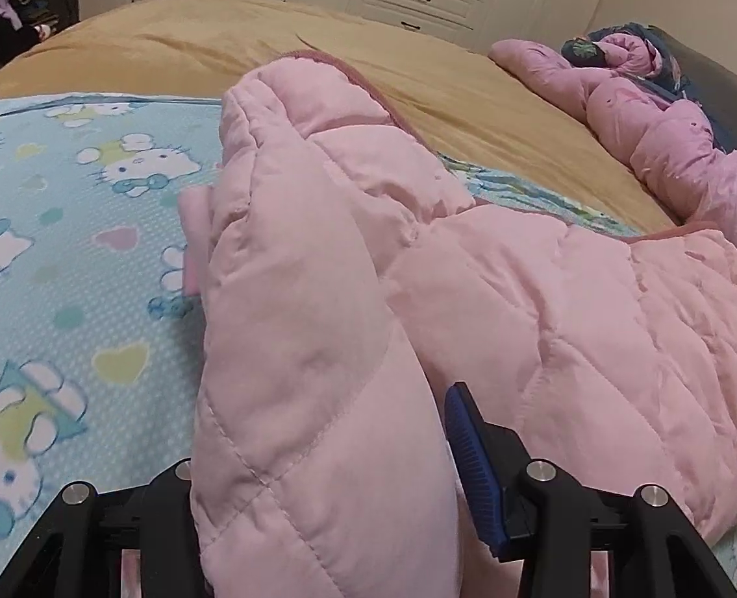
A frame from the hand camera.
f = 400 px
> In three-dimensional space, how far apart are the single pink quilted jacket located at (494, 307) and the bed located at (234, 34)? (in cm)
Roughly 87.7 cm
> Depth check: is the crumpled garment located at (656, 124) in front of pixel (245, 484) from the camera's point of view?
No
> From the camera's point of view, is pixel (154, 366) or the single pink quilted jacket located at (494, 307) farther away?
Pixel (154, 366)
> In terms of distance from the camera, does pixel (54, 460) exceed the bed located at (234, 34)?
No
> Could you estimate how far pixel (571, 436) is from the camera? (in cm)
Roughly 11.8 cm
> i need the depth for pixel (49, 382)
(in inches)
Roughly 6.6 in
